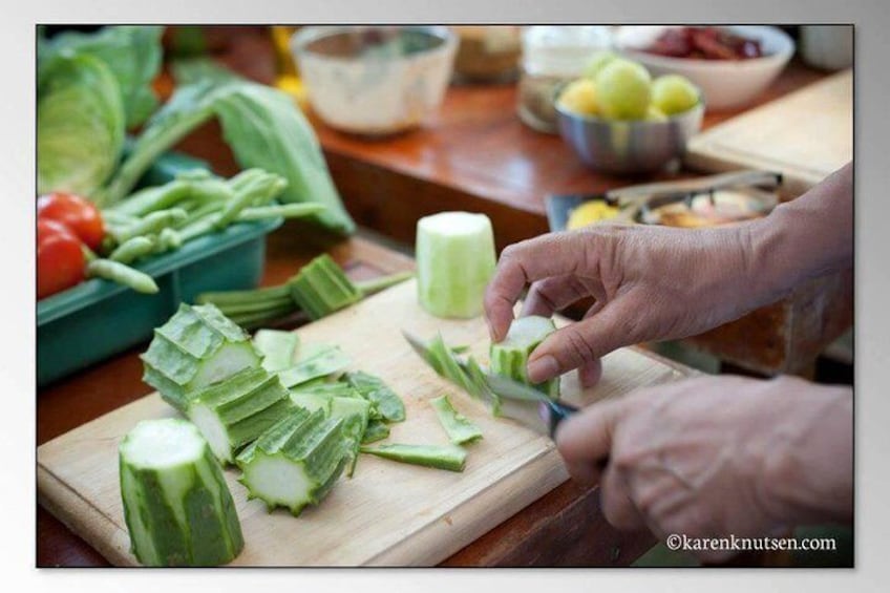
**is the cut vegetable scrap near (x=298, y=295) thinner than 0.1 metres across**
Yes

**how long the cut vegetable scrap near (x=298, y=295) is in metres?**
Somewhere around 0.21 metres.

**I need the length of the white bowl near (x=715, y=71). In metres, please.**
I'd guess 0.19 metres.

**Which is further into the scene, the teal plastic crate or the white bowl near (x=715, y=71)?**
The white bowl is more distant.

